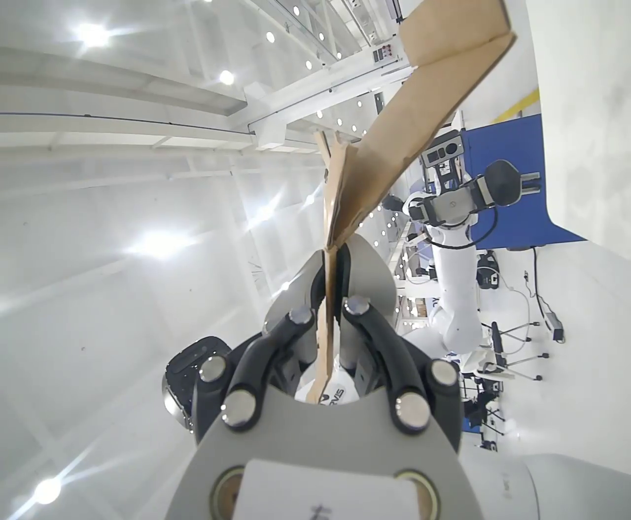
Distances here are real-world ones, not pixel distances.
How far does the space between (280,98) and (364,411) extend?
584.4 centimetres

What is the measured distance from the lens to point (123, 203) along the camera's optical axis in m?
3.296

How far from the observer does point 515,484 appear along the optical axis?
298mm

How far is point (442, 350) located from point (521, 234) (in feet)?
2.940

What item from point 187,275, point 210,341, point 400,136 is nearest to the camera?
point 400,136

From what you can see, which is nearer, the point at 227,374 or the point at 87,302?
the point at 227,374

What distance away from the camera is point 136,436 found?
2.774m

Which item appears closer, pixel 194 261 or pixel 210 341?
pixel 210 341

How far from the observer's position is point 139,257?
129.86 inches

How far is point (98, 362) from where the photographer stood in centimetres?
272.2

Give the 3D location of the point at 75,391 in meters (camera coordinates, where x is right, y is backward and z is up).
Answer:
(-2.957, -2.488, -1.655)

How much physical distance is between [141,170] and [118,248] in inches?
50.32

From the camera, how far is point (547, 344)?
7.254 ft

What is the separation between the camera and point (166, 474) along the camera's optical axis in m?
2.892

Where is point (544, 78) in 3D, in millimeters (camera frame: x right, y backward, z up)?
(536, -543, 426)

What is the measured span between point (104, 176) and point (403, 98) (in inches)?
177.01

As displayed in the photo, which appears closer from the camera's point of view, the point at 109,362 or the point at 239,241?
the point at 109,362

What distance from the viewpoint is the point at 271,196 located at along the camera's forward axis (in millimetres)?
5397

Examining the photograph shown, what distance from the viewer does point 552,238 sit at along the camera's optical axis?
1.074 metres

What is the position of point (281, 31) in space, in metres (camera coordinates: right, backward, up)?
(-1.052, -5.441, 5.314)

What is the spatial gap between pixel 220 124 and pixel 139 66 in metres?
1.569

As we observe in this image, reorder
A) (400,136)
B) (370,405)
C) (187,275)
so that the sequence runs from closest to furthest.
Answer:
(370,405), (400,136), (187,275)

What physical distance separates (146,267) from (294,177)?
153.61 inches
